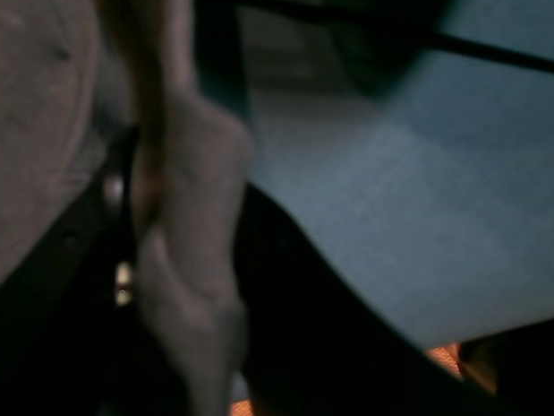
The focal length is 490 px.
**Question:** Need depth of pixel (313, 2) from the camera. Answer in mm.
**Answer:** Around 157mm

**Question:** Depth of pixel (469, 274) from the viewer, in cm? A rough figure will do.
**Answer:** Around 17cm

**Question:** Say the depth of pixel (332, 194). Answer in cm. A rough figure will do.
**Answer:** Around 17cm

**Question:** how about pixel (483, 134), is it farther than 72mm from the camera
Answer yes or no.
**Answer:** Yes

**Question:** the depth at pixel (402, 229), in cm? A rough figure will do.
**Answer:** Around 17cm

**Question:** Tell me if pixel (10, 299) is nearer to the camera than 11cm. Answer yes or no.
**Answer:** Yes

